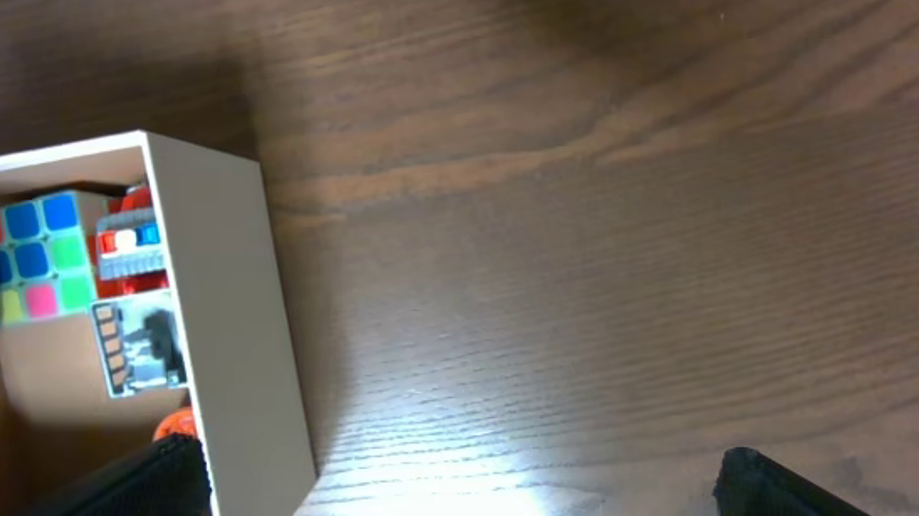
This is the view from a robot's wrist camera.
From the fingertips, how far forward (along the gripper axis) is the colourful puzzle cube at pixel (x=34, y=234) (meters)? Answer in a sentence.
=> Ignoring sideways offset, the colourful puzzle cube at pixel (x=34, y=234) is ahead of the fingertips along the tool axis by 0.167 meters.
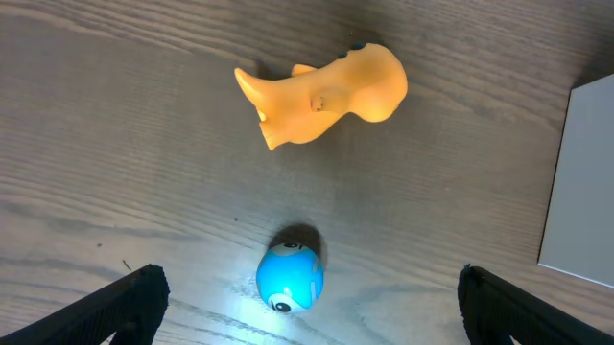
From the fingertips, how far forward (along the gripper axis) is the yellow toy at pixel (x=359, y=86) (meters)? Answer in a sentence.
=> Ignoring sideways offset, the yellow toy at pixel (x=359, y=86) is ahead of the fingertips along the tool axis by 0.194 meters.
